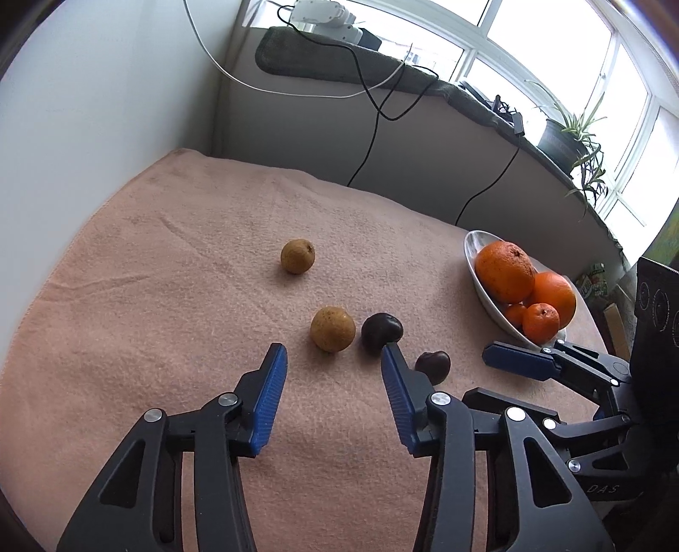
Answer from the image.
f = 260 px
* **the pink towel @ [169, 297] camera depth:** 14 cm
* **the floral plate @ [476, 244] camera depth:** 28 cm
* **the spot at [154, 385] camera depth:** 11 cm
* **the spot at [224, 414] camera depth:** 7 cm
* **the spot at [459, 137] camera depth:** 37 cm
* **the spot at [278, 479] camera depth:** 10 cm
